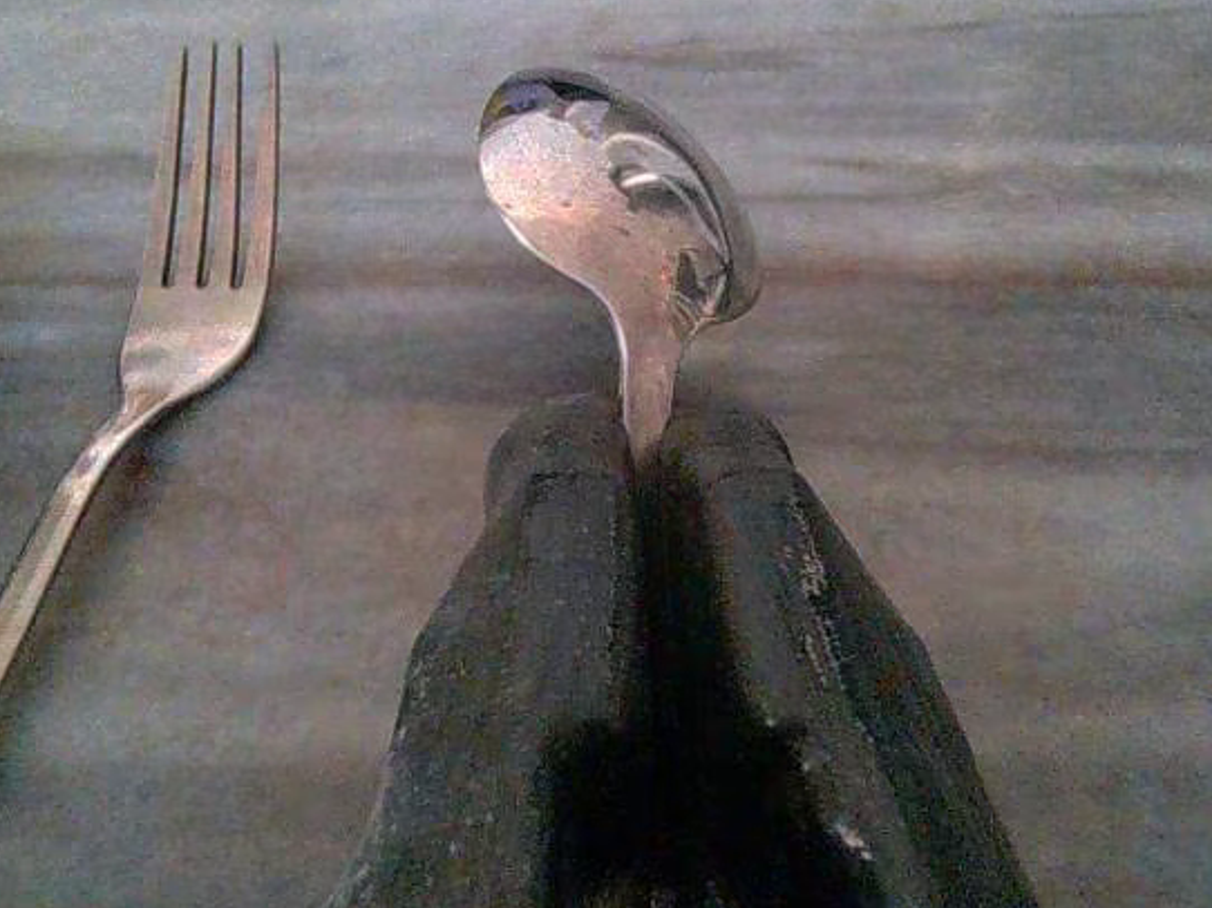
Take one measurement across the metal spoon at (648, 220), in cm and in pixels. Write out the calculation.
Actual span ≈ 2.6 cm
Endpoints: (563, 272), (722, 177)
Span in pixels = √((722 − 563)² + (272 − 177)²) = 185 px
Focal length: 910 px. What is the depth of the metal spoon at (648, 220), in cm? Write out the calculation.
Distance = focal length × actual span / span in pixels = 910 × 2.6 / 185 = 12.8 cm
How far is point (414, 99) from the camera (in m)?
0.170
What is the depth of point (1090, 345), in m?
0.118
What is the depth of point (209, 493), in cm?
11.4
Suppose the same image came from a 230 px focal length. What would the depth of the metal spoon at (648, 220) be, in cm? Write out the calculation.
Distance = focal length × actual span / span in pixels = 230 × 2.6 / 185 = 3.2 cm
